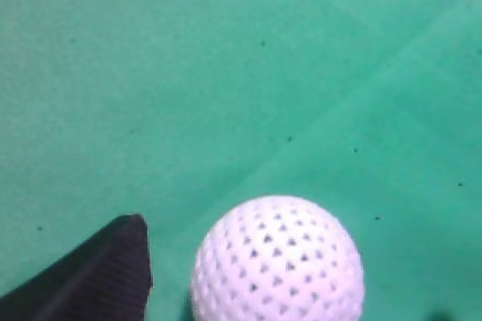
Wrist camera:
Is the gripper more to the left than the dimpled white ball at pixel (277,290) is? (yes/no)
No.

